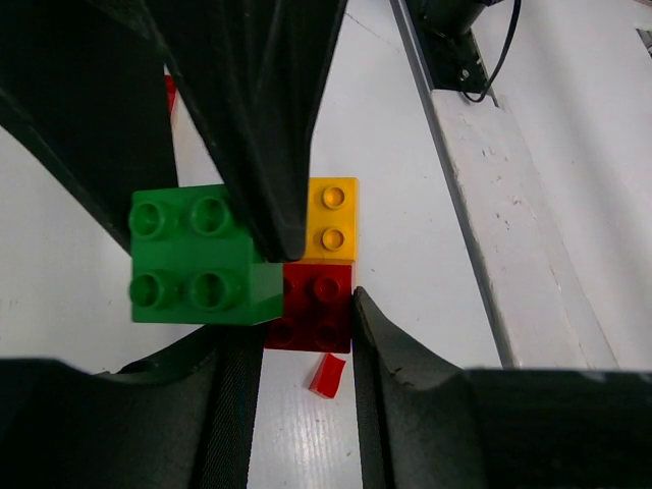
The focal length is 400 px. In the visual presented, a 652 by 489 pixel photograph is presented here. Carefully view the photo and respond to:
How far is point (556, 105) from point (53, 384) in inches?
26.11

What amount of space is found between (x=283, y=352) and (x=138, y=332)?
10.6 cm

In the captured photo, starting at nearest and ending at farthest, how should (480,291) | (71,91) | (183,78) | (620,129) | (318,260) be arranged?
(183,78), (71,91), (318,260), (480,291), (620,129)

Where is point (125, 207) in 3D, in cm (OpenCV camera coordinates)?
(-4.9, -1.0, 9.7)

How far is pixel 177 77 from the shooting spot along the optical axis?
0.205 ft

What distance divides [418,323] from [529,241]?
0.173m

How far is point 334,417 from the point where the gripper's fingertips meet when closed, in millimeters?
190

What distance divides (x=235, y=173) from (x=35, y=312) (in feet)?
0.864

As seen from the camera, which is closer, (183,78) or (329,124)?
(183,78)

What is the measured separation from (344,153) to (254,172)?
32.8cm

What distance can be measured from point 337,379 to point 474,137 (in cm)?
31.9

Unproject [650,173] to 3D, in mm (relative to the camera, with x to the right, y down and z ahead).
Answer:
(470, -106, 568)

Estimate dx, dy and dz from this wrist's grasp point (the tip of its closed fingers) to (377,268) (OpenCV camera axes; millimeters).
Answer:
(53, 2, 210)

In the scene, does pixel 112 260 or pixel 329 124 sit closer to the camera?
pixel 112 260

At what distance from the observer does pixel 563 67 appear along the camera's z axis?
592 millimetres

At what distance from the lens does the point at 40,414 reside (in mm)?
36

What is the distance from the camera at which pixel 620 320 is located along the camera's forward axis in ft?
1.482

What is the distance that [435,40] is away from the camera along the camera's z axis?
1.585 feet

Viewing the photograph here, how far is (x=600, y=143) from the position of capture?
1.831 ft

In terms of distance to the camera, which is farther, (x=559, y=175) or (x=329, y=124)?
(x=559, y=175)

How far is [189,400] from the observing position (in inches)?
2.57

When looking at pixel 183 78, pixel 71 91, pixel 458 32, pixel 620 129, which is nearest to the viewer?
pixel 183 78

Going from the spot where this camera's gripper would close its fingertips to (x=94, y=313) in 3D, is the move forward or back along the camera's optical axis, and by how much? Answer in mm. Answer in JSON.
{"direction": "forward", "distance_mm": 124}

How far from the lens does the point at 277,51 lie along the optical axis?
0.082 metres

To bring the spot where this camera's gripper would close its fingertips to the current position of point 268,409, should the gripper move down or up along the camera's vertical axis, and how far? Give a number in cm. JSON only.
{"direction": "down", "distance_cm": 10.0}

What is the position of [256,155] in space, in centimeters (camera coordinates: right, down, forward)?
(-1.3, -1.7, 7.5)

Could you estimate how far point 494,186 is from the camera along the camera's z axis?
1.442 feet
